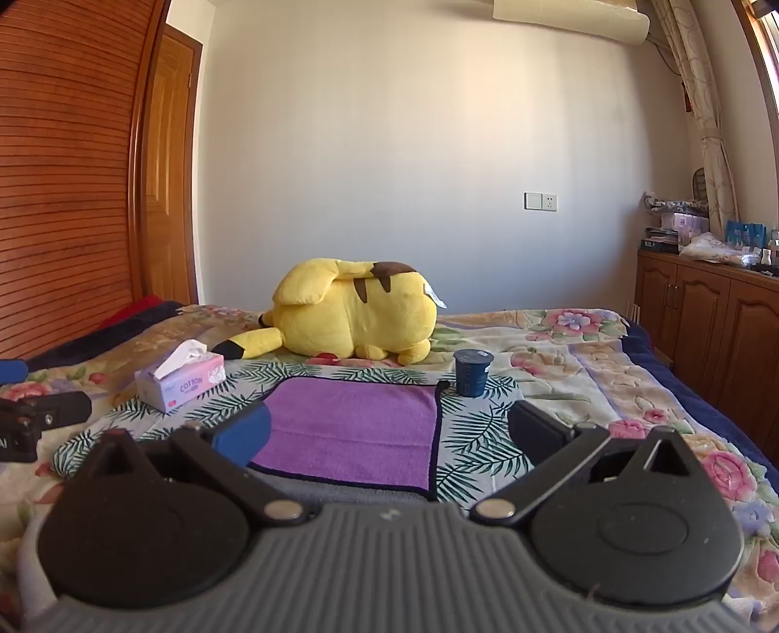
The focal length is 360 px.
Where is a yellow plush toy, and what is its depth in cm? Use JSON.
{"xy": [371, 310], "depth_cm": 79.0}
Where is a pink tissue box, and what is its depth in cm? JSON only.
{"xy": [185, 383], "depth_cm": 51.9}
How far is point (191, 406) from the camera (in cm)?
51.7
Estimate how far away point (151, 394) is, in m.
0.486
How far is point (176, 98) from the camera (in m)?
1.492
